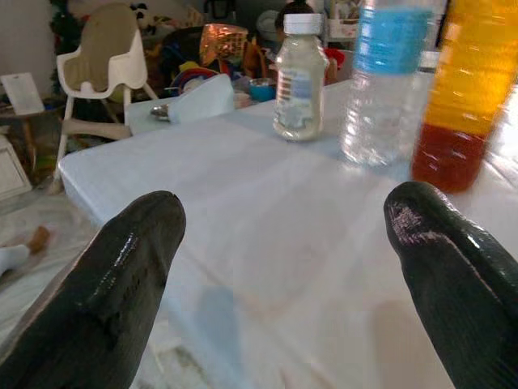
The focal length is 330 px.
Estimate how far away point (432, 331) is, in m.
0.078
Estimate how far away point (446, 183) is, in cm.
29.2
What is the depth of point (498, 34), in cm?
23.0
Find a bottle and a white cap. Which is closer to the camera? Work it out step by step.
Bottle: pixel (475, 74), depth ≈ 24.8 cm
White cap: pixel (297, 23), depth ≈ 34.3 cm
Depths: 24.8 < 34.3
Closer: bottle
